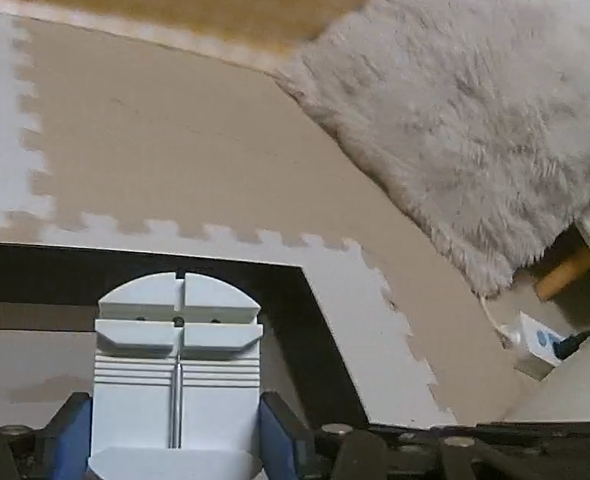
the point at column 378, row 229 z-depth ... 56 cm
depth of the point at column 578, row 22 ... 52 cm
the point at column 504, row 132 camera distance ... 55 cm
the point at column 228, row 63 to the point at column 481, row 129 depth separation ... 9 cm
